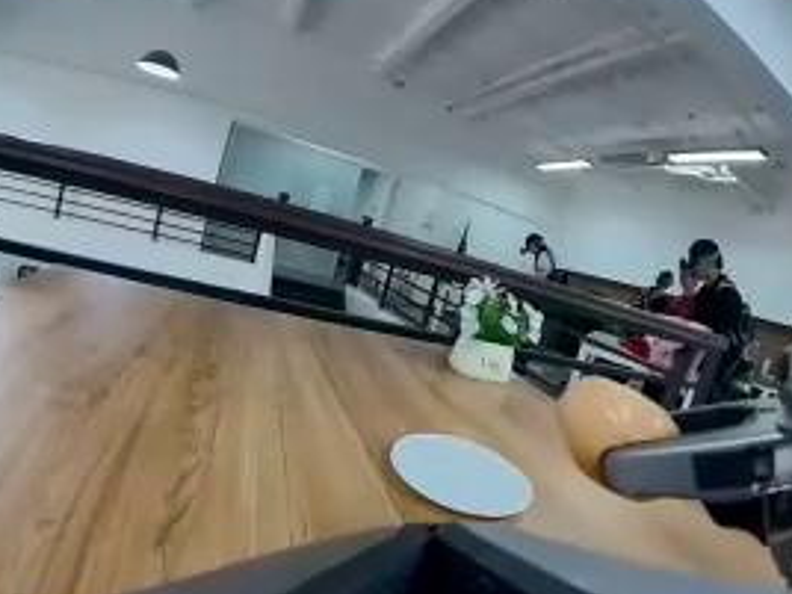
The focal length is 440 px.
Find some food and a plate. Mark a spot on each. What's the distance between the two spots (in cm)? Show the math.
Food: at (616, 415), depth ≈ 24.4 cm
Plate: at (465, 471), depth ≈ 45.3 cm
Offset across the image ≈ 13.5 cm
Depth offset = 45.3 - 24.4 = 20.9 cm
Straight-line distance = sqrt(offset across the image^2 + depth offset^2) = sqrt(13.5^2 + 20.9^2) = 24.9 cm
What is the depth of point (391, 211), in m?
5.639
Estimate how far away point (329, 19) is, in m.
4.916
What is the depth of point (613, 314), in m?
1.341
